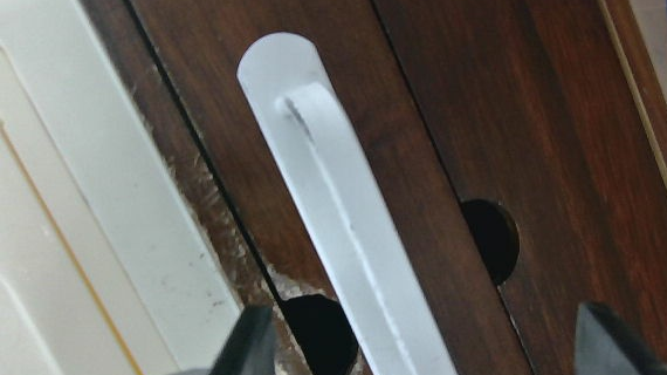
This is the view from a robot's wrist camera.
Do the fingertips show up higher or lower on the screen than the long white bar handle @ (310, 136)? Lower
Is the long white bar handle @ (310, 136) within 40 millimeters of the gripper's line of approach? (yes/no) No
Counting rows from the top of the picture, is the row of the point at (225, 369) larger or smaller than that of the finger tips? Larger
